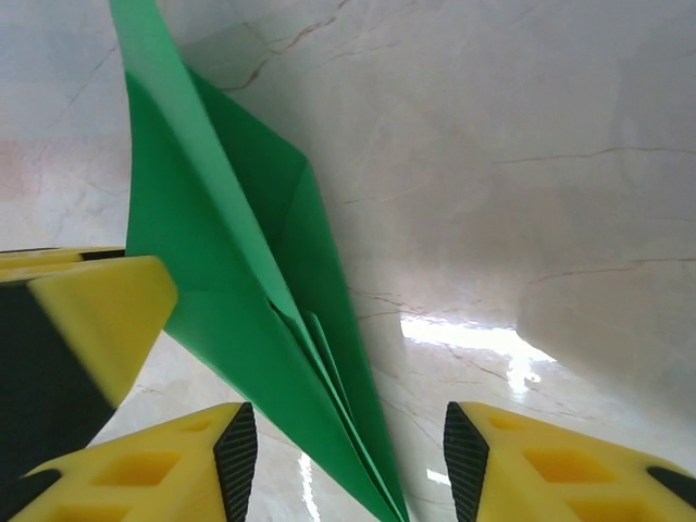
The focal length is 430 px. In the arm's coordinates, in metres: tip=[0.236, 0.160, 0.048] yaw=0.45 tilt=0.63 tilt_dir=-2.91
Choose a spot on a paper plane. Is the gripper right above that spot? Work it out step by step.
Paper plane: at (218, 239)
Spot straight below the gripper: (430, 345)
Error right in the picture: about -0.065 m
Error up in the picture: about 0.027 m
Picture right, in the arm's axes = (cos(yaw), sin(yaw)) = (cos(0.45), sin(0.45)) = (0.900, 0.435)
Picture up, in the arm's axes = (-sin(yaw), cos(yaw)) = (-0.435, 0.900)
Move = error right * picture right + error up * picture up = -0.065 * (0.900, 0.435) + 0.027 * (-0.435, 0.900) = (-0.070, -0.004) m
Target = tip + move = (0.236, 0.160) + (-0.070, -0.004) = (0.166, 0.156) m
Distance to move = sqrt((-0.070)^2 + (-0.004)^2) = 0.070 m
Lined up (within 0.02 m)? 0.070 >= 0.02, so no
